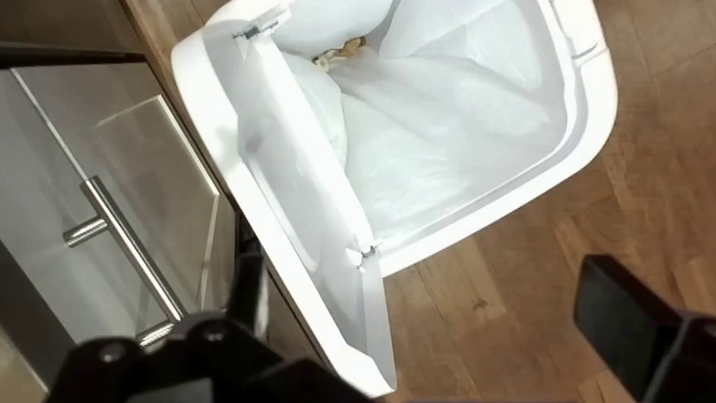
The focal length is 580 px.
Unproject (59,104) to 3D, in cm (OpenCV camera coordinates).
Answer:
(-23.4, -7.6, 44.1)

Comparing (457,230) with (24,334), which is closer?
(24,334)

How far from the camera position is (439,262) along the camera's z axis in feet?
4.284

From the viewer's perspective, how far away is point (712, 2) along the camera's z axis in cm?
128.6

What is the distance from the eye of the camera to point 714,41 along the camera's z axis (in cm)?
130.7

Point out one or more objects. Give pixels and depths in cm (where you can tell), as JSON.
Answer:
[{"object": "bin", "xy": [462, 153], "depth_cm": 73.5}, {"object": "small brownish scrap", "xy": [341, 52]}, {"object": "cabinet handle", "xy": [132, 248], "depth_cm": 33.0}]

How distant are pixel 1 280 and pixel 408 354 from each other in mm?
1197

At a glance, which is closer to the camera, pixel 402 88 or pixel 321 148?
pixel 321 148

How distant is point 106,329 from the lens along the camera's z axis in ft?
1.090

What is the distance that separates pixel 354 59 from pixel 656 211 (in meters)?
0.849

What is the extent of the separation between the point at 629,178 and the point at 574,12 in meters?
0.853

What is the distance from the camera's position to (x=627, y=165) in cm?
134.0

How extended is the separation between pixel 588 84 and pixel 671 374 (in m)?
0.568

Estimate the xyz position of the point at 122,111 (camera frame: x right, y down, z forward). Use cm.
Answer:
(-25.7, -9.8, 62.0)

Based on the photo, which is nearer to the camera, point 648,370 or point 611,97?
point 648,370

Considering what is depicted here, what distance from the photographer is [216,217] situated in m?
0.815

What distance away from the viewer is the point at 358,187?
69.6 cm

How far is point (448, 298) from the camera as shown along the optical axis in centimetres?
132.9
